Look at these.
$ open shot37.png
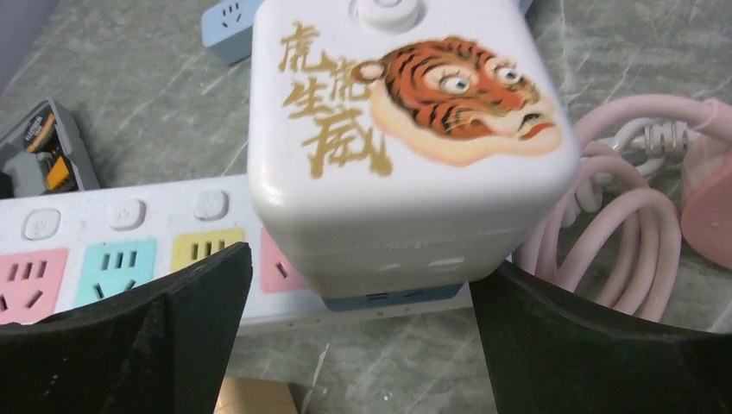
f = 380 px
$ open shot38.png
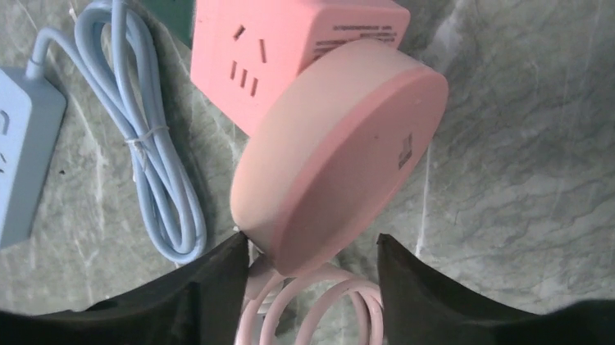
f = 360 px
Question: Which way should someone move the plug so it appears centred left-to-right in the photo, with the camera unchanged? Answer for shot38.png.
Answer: right

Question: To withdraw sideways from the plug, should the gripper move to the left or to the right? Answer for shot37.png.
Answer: right

